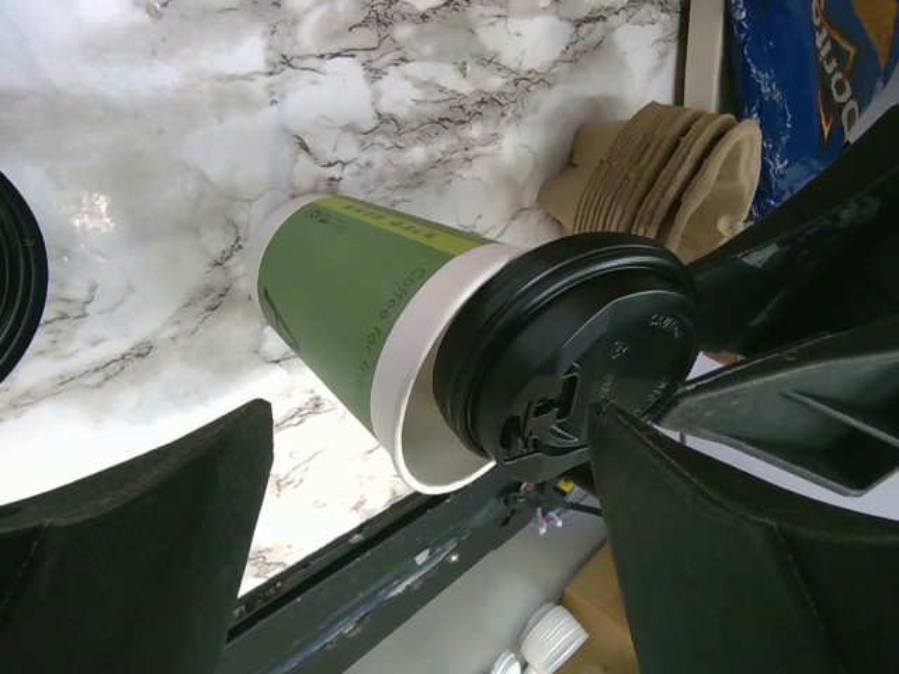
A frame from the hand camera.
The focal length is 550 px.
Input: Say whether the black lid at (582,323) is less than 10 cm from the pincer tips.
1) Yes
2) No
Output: 1
